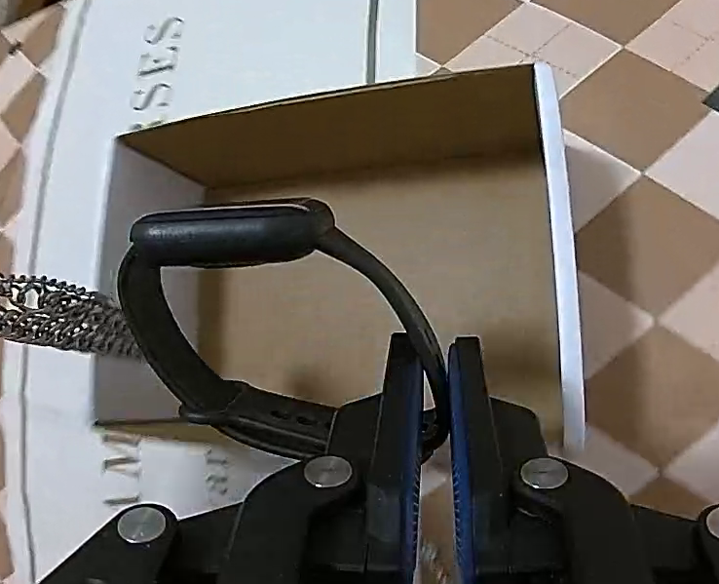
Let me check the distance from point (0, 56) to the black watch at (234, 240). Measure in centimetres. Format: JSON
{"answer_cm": 44.1}
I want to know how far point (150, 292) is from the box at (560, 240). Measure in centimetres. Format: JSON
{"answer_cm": 11.0}
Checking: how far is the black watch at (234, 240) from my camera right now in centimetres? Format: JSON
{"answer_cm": 11.1}
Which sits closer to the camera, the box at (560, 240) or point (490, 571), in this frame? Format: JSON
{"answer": "point (490, 571)"}
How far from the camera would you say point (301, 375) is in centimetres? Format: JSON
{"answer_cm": 26.4}
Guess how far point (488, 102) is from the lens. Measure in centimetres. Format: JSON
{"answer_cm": 20.0}
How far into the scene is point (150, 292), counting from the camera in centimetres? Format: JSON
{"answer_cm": 12.6}
